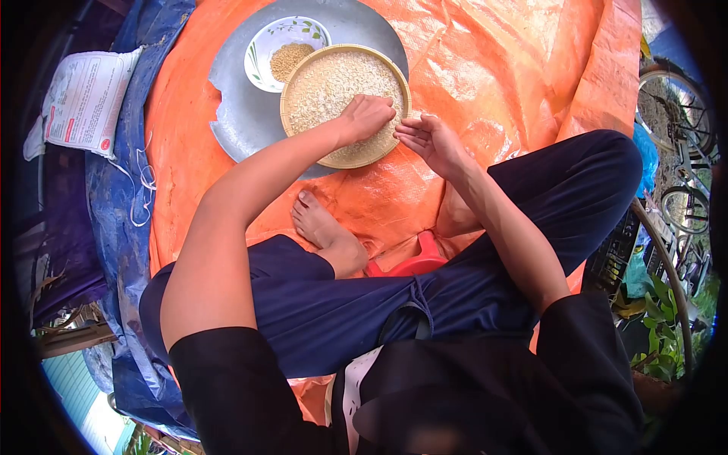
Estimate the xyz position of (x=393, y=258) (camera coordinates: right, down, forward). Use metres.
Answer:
(0.056, 0.102, 0.614)

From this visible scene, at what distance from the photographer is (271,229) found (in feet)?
1.794

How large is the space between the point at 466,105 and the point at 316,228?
47.9 centimetres

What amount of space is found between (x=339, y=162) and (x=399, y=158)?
0.153 metres

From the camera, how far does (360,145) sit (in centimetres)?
48.6

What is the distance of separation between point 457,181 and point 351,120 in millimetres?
204

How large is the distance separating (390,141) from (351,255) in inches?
10.30

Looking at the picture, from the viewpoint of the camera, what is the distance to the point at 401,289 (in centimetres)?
36.3

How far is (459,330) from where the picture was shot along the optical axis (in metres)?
0.303

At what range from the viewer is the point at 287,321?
22.1cm

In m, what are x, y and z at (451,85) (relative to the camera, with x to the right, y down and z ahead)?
(0.198, -0.336, 0.490)

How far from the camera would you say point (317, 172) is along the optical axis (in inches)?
20.19

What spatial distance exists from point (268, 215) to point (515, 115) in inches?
28.10

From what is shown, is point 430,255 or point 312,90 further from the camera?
point 430,255

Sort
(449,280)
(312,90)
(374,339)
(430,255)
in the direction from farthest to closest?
1. (430,255)
2. (312,90)
3. (449,280)
4. (374,339)

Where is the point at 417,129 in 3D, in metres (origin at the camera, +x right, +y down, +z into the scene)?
(0.084, -0.167, 0.402)

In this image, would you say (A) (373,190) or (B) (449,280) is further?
(A) (373,190)

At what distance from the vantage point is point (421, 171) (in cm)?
56.5

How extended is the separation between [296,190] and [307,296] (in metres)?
0.340

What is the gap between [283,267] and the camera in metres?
0.308

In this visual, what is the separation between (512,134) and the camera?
0.536 meters

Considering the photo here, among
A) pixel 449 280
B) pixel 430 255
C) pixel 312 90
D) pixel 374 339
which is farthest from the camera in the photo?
pixel 430 255
